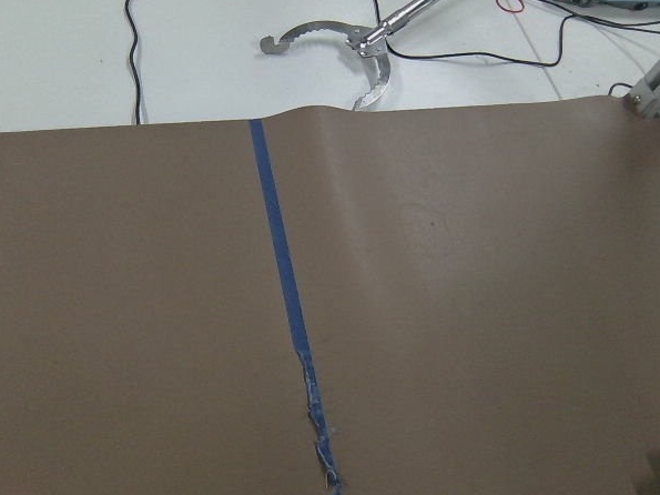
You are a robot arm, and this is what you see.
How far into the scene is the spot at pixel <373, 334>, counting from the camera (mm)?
Approximately 350 mm.
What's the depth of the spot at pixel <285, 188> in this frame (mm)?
Approximately 396 mm.
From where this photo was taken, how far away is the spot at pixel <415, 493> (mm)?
Approximately 305 mm.
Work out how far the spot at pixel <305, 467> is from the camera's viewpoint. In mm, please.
Approximately 303 mm.
